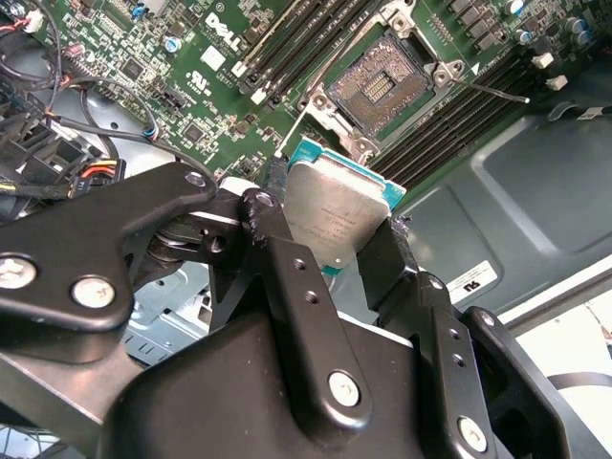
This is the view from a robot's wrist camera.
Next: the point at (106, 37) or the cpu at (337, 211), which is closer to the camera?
cpu at (337, 211)
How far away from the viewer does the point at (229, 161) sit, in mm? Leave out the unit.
301
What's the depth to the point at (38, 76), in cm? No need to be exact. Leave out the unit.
26
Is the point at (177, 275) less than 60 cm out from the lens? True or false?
True.
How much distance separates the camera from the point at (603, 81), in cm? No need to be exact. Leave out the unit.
24
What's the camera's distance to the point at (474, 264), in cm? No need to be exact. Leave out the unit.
23
